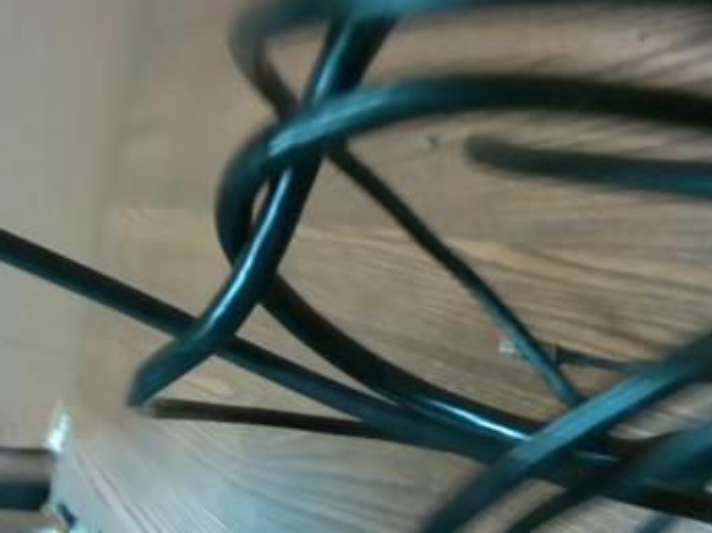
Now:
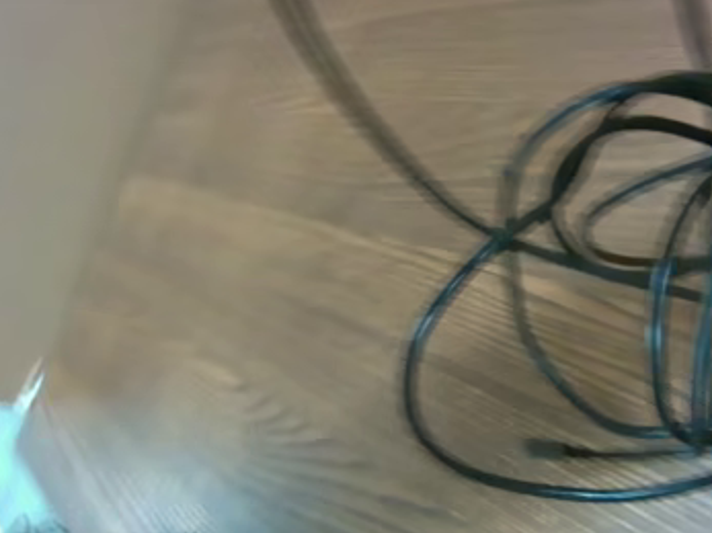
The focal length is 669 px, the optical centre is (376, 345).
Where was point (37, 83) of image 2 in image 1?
[4, 135]
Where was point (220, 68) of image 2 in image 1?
[171, 85]
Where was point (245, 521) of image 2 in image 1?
[255, 524]
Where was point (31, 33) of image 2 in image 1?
out of view
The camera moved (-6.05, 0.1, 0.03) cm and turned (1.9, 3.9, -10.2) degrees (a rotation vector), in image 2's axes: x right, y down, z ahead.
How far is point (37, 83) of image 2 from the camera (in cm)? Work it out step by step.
Same point in image 1: (4, 135)
Lens distortion: small
Without the rotation = (4, 135) rotated by (-1.9, -3.9, 10.2) degrees = (-10, 83)
Parallax in x = -10 - 37 = -47 px
Pixels from centre = -10 - 376 = -386 px
Depth = (focal length · move right - pixels from centre · move ahead) / parallax = (669 · (-6.05) - (-386) · 0.03) / (-47) = (-4047.45 - (-11.58)) / (-47) = -4035.87 / (-47) = 85.9 cm
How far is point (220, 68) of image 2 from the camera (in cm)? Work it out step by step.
Same point in image 1: (171, 85)
Lens distortion: small
Without the rotation = (171, 85) rotated by (-1.9, -3.9, 10.2) degrees = (172, 69)
Parallax in x = 172 - 220 = -48 px
Pixels from centre = 172 - 376 = -204 px
Depth = (focal length · move right - pixels from centre · move ahead) / parallax = (669 · (-6.05) - (-204) · 0.03) / (-48) = (-4047.45 - (-6.12)) / (-48) = -4041.33 / (-48) = 84.2 cm
